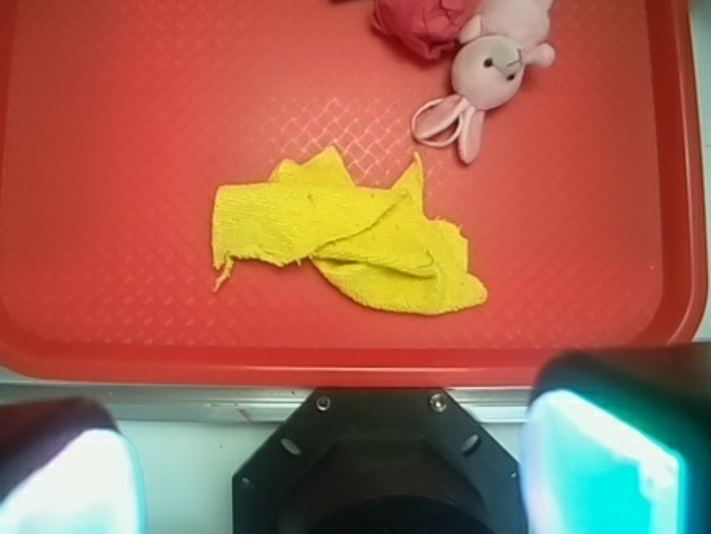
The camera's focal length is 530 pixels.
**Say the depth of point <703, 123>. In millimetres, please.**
294 millimeters.

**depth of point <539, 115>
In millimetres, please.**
290 millimeters.

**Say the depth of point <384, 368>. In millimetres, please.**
273 millimeters.

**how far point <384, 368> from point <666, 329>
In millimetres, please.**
152 millimeters.

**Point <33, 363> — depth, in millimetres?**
269 millimeters.

